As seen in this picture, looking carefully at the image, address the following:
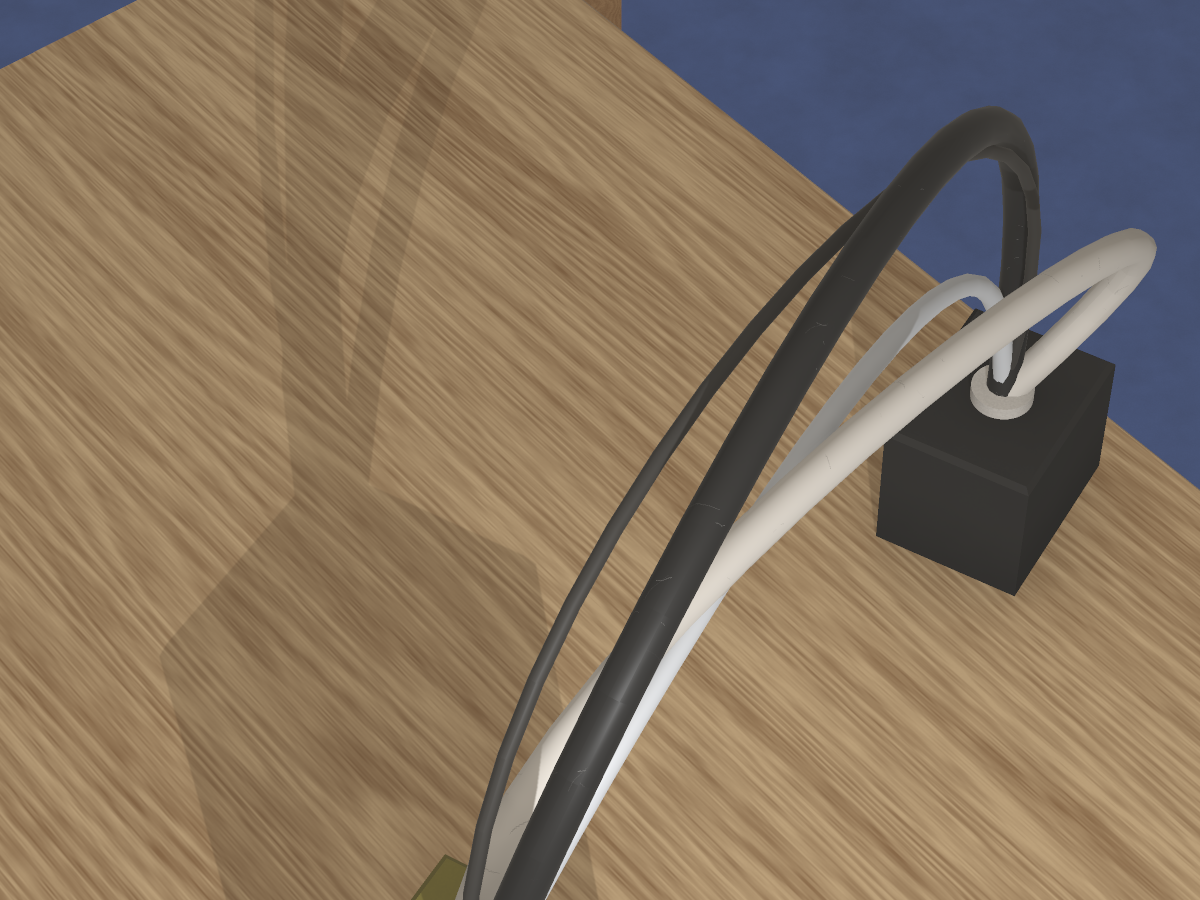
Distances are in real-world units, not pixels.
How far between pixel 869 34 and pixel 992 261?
250 millimetres

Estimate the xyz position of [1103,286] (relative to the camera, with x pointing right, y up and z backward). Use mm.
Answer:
(169, 55, -1036)

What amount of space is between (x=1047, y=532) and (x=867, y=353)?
232 millimetres

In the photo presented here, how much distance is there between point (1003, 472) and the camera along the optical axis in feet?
3.477

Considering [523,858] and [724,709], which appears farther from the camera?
[724,709]

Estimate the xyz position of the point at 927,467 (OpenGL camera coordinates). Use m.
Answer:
(0.114, -0.006, -1.073)

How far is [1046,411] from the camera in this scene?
1.078 meters

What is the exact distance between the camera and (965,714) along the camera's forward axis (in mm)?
1065

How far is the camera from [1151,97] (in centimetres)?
224.9

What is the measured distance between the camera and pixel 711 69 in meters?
2.275

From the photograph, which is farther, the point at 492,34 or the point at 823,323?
the point at 492,34

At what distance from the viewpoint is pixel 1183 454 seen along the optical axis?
2.020 metres

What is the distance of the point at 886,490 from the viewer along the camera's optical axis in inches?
43.08

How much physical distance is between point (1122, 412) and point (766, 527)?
1.256 m

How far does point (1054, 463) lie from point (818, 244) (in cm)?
18.4

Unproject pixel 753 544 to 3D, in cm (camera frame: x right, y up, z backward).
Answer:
(4.1, -2.5, -82.4)

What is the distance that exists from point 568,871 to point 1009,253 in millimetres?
253

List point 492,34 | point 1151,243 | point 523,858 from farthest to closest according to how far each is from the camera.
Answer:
point 492,34
point 1151,243
point 523,858

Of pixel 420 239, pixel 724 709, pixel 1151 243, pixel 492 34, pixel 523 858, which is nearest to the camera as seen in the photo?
pixel 523 858

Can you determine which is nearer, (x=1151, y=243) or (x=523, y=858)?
(x=523, y=858)

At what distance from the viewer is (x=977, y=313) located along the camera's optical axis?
3.641ft

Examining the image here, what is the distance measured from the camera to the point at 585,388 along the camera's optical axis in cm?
116.8

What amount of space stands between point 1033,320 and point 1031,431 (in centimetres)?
17.5
